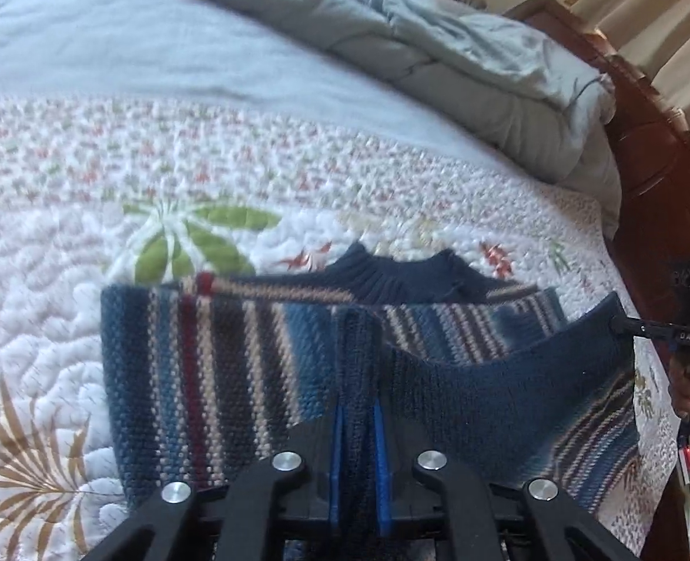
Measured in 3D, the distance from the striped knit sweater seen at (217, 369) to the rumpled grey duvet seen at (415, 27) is 71.1 cm.
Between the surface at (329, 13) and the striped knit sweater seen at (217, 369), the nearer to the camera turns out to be the striped knit sweater seen at (217, 369).
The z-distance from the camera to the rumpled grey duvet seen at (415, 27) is 57.9 cm.
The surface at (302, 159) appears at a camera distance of 37.0 cm.
